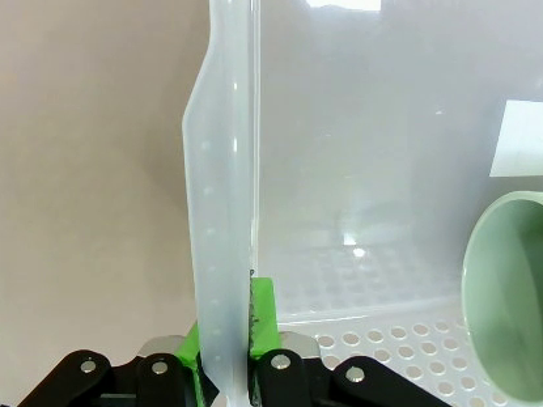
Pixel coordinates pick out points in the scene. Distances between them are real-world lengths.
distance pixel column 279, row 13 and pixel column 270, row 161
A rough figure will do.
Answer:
Approximately 63 mm.
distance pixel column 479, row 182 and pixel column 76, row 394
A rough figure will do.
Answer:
Approximately 196 mm.
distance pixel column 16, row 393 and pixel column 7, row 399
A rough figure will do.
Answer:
Approximately 20 mm.
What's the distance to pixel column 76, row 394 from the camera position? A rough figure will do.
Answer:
90 mm, roughly.
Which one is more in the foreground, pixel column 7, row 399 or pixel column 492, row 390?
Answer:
Should be pixel column 492, row 390.
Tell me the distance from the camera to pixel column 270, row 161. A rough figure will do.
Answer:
I'd say 201 mm.
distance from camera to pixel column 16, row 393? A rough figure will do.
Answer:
Roughly 307 mm.
